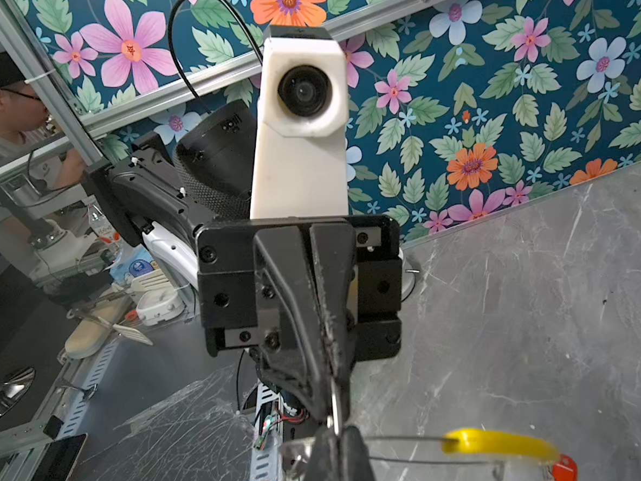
tool tip to the red-tagged key: 15.9 inches
